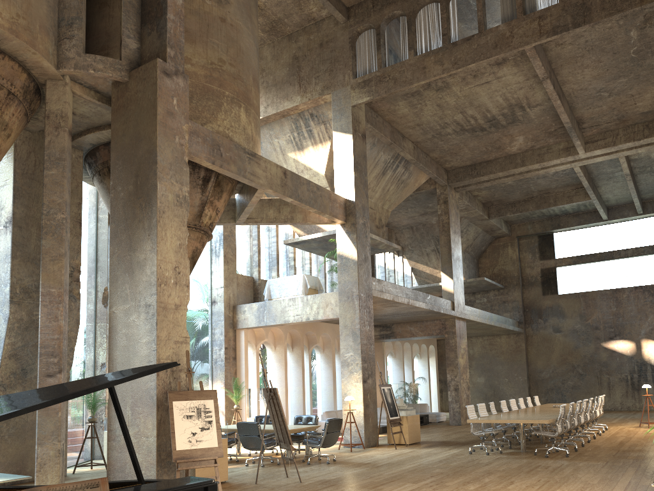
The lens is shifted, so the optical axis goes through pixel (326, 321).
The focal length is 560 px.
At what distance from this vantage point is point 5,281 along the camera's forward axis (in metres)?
9.84

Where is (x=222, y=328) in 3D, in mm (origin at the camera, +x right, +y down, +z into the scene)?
(-3081, 201, 16559)

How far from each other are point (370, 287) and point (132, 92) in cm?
777

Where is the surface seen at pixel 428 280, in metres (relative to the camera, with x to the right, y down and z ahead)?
(5.10, -2.04, 28.25)

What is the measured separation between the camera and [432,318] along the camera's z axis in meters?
20.2

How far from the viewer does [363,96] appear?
14504mm

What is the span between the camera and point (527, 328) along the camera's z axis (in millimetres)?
28082

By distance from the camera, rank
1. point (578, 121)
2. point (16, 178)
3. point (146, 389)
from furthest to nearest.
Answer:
point (578, 121), point (16, 178), point (146, 389)

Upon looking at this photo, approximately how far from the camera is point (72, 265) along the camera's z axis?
1079cm

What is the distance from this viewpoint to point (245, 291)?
57.8 ft

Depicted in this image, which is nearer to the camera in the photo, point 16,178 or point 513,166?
point 16,178

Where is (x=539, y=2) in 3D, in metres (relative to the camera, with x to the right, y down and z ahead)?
(4.75, -7.12, 12.56)

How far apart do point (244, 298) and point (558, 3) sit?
1115 centimetres

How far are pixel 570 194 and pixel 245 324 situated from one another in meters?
15.4

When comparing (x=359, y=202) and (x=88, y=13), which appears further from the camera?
(x=359, y=202)

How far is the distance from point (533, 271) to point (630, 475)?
20809 mm

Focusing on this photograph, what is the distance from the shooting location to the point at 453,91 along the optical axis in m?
15.2

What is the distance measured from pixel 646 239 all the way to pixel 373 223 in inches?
1634

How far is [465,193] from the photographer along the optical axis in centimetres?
2290

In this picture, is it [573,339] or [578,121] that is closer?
[578,121]

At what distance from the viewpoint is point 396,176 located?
1944 centimetres

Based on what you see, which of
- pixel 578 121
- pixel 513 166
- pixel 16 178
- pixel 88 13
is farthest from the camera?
pixel 513 166

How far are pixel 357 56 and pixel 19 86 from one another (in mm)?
9338
